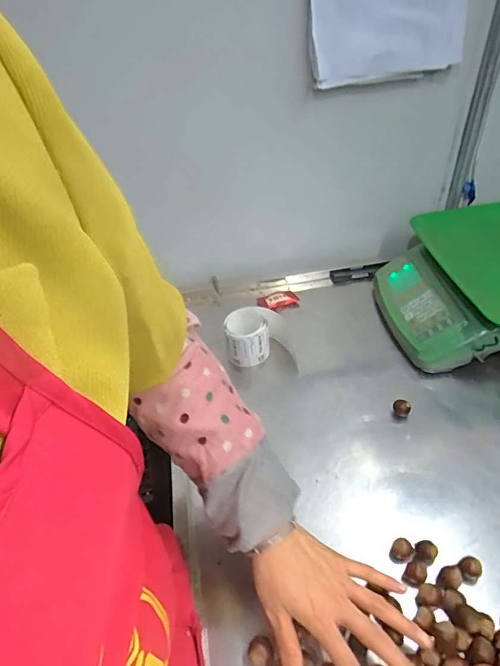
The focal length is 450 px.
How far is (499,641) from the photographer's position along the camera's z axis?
0.41 meters

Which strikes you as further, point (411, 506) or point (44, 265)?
point (411, 506)

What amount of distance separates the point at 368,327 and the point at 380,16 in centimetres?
44.2

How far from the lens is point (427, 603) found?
0.45 meters

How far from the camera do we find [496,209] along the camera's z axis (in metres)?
0.77

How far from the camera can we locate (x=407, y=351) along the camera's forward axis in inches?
27.47

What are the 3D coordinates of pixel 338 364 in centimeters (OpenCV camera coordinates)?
(14.1, 5.1, 71.1)

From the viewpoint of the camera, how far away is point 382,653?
0.40 metres

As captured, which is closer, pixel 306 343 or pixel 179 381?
pixel 179 381

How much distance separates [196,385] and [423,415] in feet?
1.22

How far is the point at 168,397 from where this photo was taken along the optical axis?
396 mm

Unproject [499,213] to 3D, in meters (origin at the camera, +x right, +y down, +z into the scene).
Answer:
(0.418, -0.200, 0.749)

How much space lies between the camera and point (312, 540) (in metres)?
0.46

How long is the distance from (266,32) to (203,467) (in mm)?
580

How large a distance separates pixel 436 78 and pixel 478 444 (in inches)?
20.37

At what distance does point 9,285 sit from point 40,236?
0.092 ft

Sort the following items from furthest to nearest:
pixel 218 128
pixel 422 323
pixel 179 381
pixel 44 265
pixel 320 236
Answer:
pixel 320 236, pixel 218 128, pixel 422 323, pixel 179 381, pixel 44 265

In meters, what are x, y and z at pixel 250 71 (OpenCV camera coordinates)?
(0.000, -0.400, 0.684)

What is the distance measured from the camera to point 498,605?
1.511 feet

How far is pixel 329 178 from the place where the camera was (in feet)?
2.60

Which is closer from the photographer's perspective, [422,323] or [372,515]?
[372,515]

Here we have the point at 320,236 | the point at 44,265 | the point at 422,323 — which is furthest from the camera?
the point at 320,236

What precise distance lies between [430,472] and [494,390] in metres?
0.18
